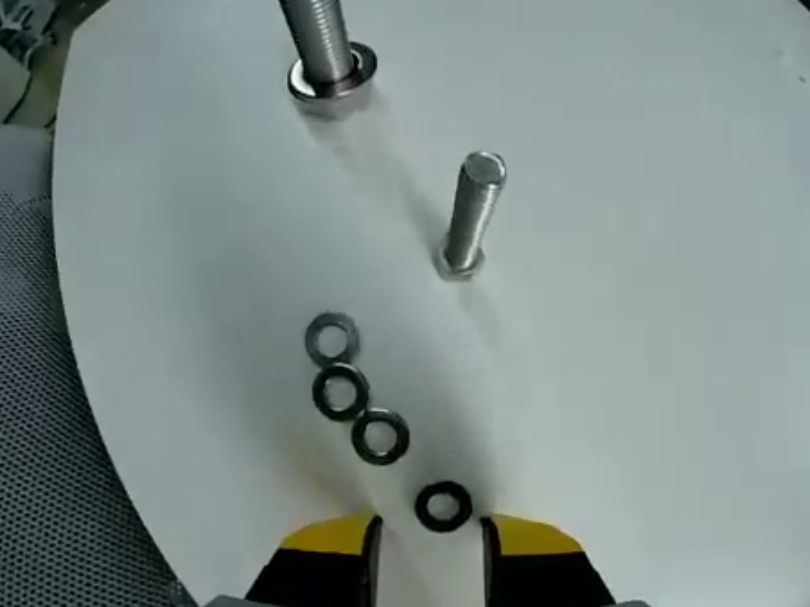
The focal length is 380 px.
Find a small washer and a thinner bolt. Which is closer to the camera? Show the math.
Small washer: pixel (376, 413), depth: about 12.3 cm
Thinner bolt: pixel (484, 169), depth: about 6.9 cm
Depths: 6.9 < 12.3
Closer: thinner bolt
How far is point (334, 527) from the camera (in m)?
0.096
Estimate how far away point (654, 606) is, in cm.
11.7
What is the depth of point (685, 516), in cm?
12.0
